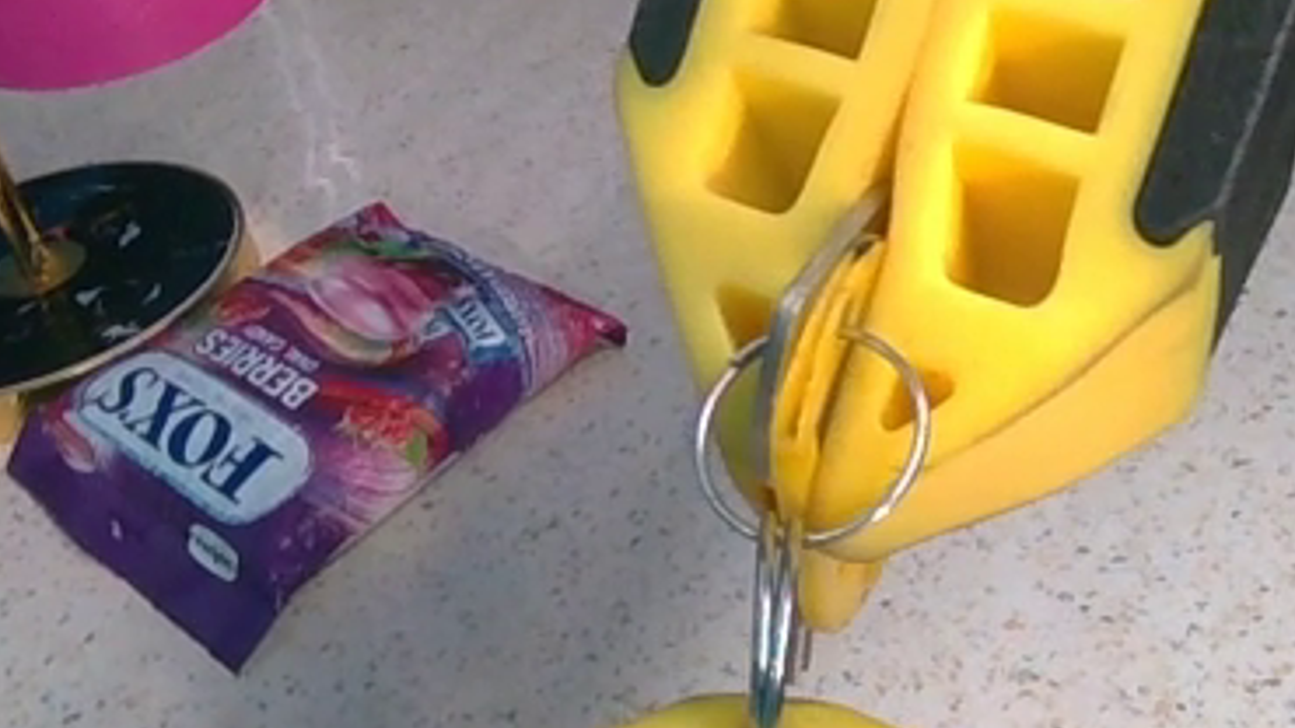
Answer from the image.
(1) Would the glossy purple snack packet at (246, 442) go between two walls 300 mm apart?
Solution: yep
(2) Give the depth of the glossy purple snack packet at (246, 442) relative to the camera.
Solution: The estimated depth of the glossy purple snack packet at (246, 442) from the camera is 407 mm.
